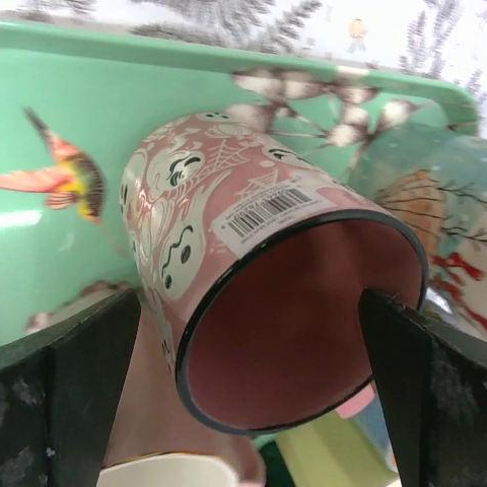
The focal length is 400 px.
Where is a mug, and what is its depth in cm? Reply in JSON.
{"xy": [263, 237], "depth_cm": 9.8}
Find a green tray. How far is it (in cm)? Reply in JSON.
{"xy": [6, 258], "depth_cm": 19.1}
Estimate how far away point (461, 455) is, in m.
0.078
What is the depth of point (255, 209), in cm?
10.8
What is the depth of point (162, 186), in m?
0.142
